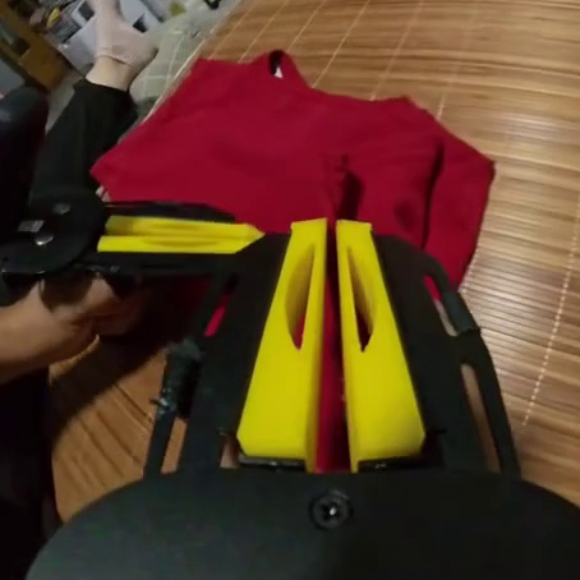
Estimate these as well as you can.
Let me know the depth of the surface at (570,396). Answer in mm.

158 mm.

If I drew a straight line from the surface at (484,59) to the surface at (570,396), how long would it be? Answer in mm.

279 mm.

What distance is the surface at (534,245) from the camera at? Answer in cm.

18.9 cm.

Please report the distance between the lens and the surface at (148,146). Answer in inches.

15.9 in.

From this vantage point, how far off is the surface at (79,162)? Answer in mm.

524 mm.

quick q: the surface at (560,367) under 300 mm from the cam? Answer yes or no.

Yes.

